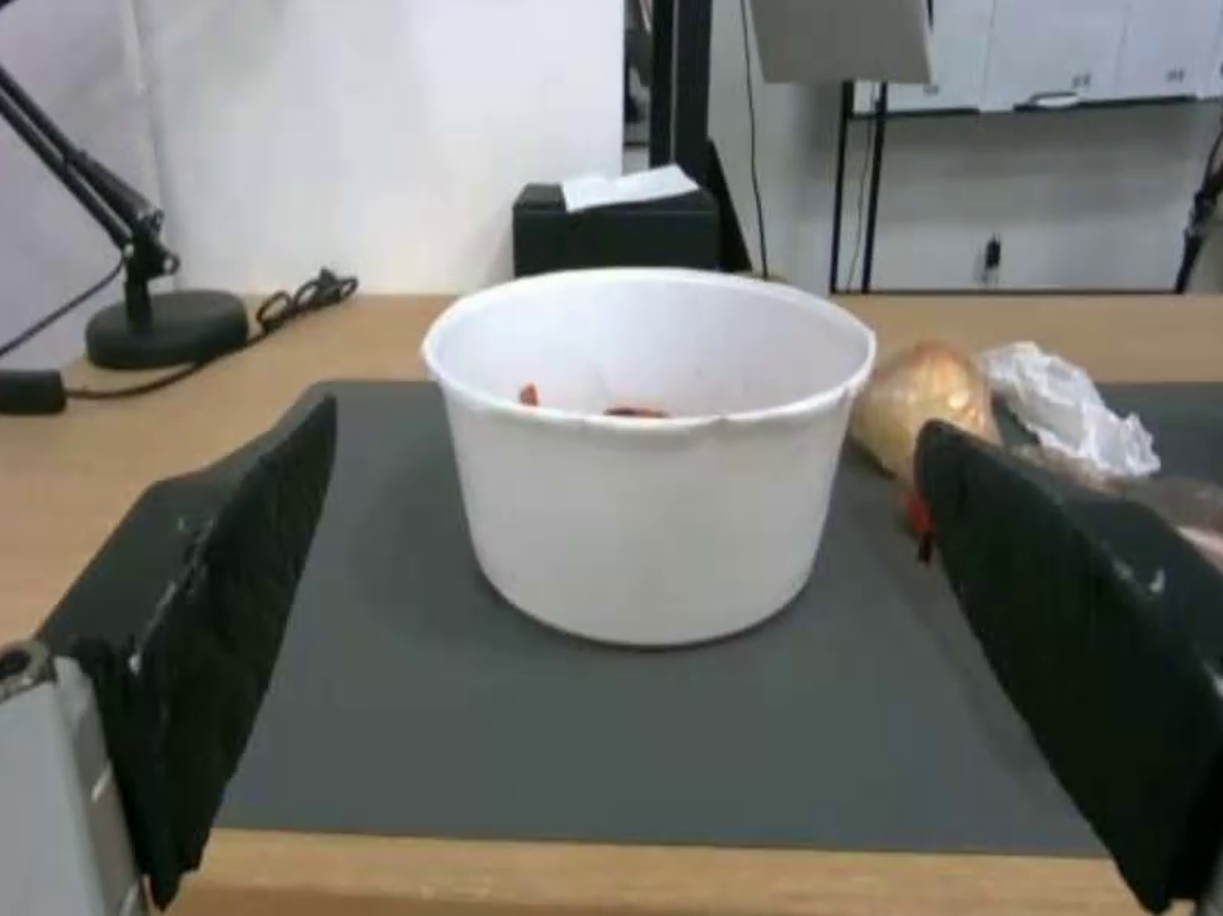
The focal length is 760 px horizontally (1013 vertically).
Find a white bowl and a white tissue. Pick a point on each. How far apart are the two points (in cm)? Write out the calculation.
White bowl: at (656, 533), depth ≈ 33.8 cm
White tissue: at (1054, 399), depth ≈ 55.1 cm
Gap across the image ≈ 32.1 cm
Depth gap = 55.1 - 33.8 = 21.3 cm
Total distance = √(gap across the image² + depth gap²) = √(32.1² + 21.3²) = 38.5 cm
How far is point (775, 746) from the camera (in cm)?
31.7
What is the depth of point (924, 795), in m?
0.293
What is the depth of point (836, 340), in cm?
42.3
